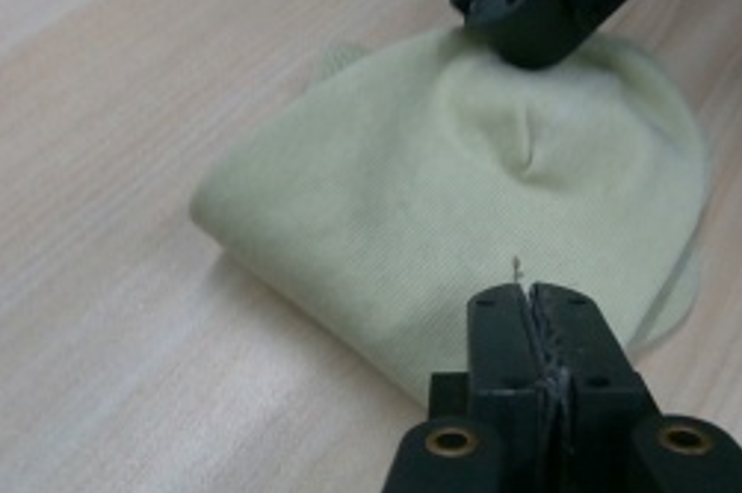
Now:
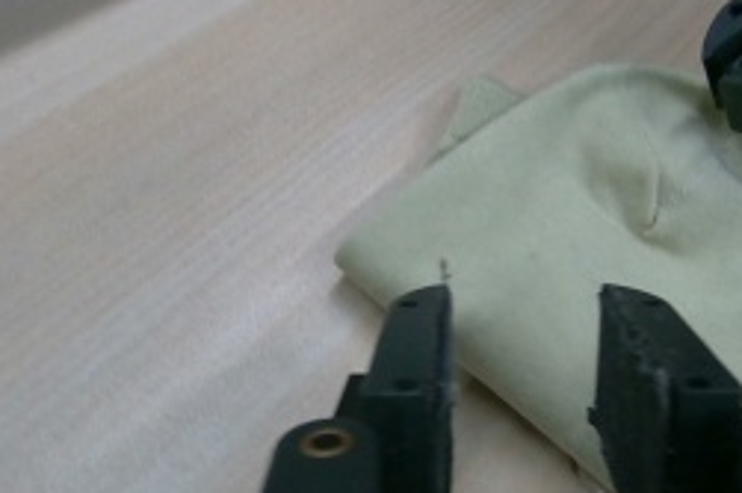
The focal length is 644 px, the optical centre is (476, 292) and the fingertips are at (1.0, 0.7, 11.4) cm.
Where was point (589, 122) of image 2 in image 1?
[456, 72]
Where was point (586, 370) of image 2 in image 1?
[454, 328]
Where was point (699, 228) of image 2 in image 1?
[578, 159]
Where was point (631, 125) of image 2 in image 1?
[492, 69]
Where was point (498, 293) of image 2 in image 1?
[364, 244]
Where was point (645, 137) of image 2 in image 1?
[507, 77]
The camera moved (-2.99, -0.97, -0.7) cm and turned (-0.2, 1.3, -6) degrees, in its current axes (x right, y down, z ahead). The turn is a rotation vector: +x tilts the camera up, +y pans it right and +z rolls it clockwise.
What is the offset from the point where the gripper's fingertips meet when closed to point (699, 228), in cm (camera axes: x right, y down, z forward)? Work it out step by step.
Match in image 1: (578, 159)
Lens distortion: small
With the camera's turn undone = (578, 159) rotated by (0.2, -1.3, 6) degrees = (577, 168)
Shift in x = 577 - 699 = -122 px
Pixels from centre = 577 - 476 = 101 px
Depth = (focal length · move right - pixels from centre · move ahead) / shift = (644 · (-2.99) - 101 · (-0.7)) / (-122) = (-1925.56 - (-70.7)) / (-122) = -1854.86 / (-122) = 15.2 cm
Right of the camera = (x - centre x) · depth / focal length = (699 - 476) · 15.2 / 644 = 5.3 cm
Down from the camera = (y - centre y) · depth / focal length = (228 - 292) · 15.2 / 644 = -1.5 cm
From the fingertips = (right, down, depth) - fingertips = (5.3, -1.5, 15.2) - (1.0, 0.7, 11.4) = (4.3, -2.2, 3.8) cm
Would the fingertips close on that exact spot? no
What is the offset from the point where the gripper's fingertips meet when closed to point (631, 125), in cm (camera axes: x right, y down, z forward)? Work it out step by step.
Match in image 1: (492, 69)
Lens distortion: small
With the camera's turn undone = (492, 69) rotated by (0.2, -1.3, 6) degrees = (501, 69)
Shift in x = 501 - 631 = -130 px
Pixels from centre = 501 - 476 = 25 px
Depth = (focal length · move right - pixels from centre · move ahead) / shift = (644 · (-2.99) - 25 · (-0.7)) / (-130) = (-1925.56 - (-17.5)) / (-130) = -1908.06 / (-130) = 14.7 cm
Right of the camera = (x - centre x) · depth / focal length = (631 - 476) · 14.7 / 644 = 3.5 cm
Down from the camera = (y - centre y) · depth / focal length = (125 - 292) · 14.7 / 644 = -3.8 cm
From the fingertips = (right, down, depth) - fingertips = (3.5, -3.8, 14.7) - (1.0, 0.7, 11.4) = (2.5, -4.5, 3.3) cm
Would the fingertips close on that exact spot? no
